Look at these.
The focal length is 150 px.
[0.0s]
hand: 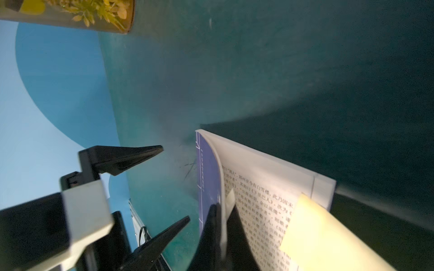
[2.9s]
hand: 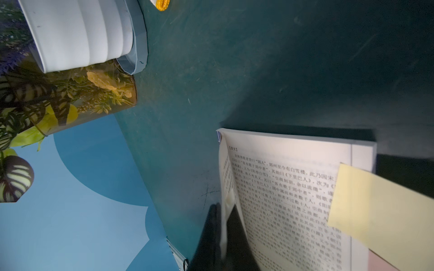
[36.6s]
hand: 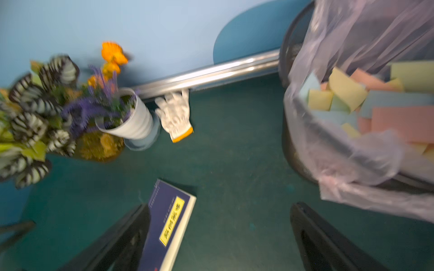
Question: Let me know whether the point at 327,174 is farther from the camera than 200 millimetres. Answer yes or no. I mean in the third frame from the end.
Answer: no

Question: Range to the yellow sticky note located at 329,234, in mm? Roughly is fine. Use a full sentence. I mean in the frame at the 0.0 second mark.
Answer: Looking through the camera, the yellow sticky note located at 329,234 is about 92 millimetres away.

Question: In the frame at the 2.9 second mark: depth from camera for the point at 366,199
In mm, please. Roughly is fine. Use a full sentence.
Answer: Looking through the camera, the point at 366,199 is about 99 millimetres away.

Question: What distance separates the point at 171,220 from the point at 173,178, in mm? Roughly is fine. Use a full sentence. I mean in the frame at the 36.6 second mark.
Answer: The point at 171,220 and the point at 173,178 are 99 millimetres apart.

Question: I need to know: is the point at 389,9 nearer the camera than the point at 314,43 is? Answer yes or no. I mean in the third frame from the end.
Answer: yes

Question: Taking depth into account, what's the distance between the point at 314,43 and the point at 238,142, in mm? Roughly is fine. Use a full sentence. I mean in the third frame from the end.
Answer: Between the point at 314,43 and the point at 238,142, the distance is 83 millimetres.

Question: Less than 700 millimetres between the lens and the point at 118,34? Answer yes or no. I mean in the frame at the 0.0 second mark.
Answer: yes

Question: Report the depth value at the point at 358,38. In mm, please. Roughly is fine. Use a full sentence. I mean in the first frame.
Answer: The photo places the point at 358,38 at a depth of 72 millimetres.

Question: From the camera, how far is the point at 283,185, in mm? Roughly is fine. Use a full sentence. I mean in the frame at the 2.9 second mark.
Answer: Looking through the camera, the point at 283,185 is about 140 millimetres away.

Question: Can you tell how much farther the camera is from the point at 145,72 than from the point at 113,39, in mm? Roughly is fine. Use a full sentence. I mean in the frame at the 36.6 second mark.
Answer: The distance from the camera to the point at 145,72 exceeds that to the point at 113,39 by 93 millimetres.

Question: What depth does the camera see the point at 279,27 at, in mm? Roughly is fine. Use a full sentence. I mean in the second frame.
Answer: From where the picture was taken, the point at 279,27 is about 106 millimetres away.

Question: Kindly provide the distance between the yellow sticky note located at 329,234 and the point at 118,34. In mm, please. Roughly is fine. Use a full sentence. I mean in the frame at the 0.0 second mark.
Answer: The actual distance between the yellow sticky note located at 329,234 and the point at 118,34 is close to 473 millimetres.

